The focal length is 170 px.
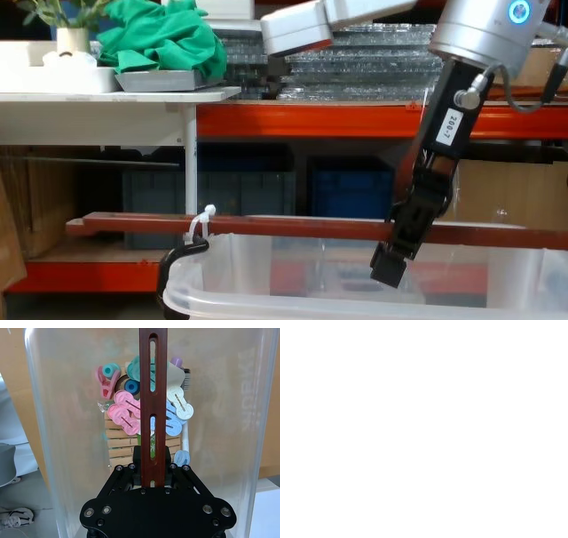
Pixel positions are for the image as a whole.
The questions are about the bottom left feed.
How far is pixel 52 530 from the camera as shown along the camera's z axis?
3.512ft

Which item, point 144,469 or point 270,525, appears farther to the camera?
point 270,525

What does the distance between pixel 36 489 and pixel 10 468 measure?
2.208ft

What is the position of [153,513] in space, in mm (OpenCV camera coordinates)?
(9, 50, 107)

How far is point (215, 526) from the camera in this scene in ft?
0.323

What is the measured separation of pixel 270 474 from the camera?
39.5cm

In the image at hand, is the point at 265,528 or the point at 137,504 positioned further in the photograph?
the point at 265,528

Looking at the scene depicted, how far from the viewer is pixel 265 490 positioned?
0.372m

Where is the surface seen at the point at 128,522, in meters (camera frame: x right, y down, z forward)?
(-0.006, 0.054, 0.102)

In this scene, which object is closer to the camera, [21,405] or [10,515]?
[21,405]

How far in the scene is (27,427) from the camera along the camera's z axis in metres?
0.386

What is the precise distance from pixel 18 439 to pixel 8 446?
3.79 inches

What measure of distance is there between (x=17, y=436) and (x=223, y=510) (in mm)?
595

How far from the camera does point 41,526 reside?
1059 mm

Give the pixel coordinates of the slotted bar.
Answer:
(153, 415)

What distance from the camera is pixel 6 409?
0.496 meters

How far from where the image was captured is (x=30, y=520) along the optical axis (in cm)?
97.6

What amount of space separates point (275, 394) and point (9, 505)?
53.23 inches
